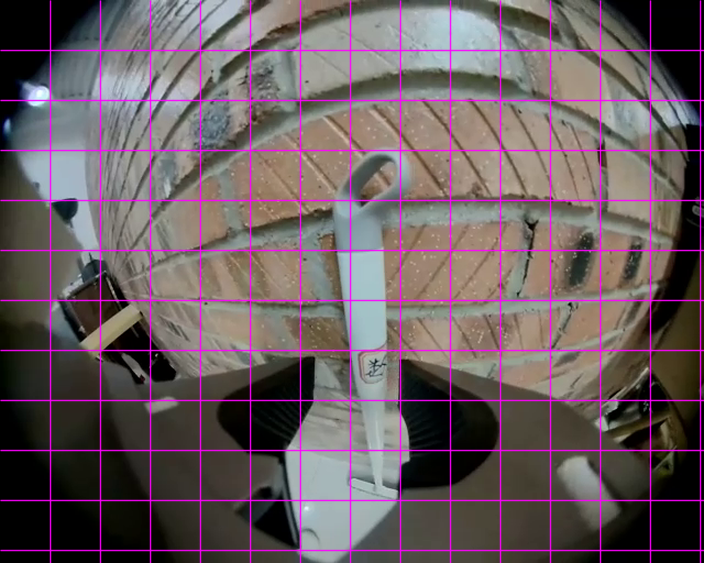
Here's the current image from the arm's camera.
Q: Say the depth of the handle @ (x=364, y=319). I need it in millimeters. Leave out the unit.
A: 85
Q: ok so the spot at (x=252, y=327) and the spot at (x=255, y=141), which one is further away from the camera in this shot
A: spot at (x=252, y=327)
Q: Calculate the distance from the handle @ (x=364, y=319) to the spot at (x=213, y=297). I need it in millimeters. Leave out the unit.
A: 173
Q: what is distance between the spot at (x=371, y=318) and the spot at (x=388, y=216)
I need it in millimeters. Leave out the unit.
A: 53
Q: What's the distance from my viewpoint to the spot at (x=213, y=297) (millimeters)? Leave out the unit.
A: 151
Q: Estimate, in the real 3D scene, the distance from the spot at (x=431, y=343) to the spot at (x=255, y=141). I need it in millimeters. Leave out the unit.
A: 174
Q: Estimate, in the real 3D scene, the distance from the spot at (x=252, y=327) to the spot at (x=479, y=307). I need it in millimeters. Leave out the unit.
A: 197
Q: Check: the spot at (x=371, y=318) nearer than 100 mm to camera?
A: yep
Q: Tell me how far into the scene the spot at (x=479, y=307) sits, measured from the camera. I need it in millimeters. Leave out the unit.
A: 89
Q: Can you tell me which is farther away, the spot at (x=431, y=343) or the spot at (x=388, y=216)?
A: spot at (x=431, y=343)
